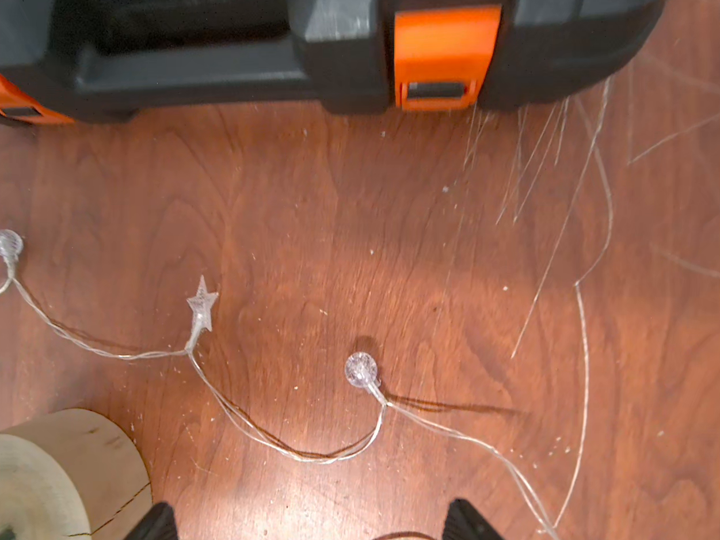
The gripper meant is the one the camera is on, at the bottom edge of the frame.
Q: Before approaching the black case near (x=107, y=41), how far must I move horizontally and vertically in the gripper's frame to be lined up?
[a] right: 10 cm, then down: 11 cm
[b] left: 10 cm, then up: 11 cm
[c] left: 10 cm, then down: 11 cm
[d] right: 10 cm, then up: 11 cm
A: b
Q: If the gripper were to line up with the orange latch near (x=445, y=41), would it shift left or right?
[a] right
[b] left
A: a
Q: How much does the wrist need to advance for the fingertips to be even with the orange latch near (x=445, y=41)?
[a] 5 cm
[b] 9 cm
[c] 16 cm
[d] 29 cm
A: b
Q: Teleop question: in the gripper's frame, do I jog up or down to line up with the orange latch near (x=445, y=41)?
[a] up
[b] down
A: a
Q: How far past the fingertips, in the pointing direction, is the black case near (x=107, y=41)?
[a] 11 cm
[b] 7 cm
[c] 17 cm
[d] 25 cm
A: c
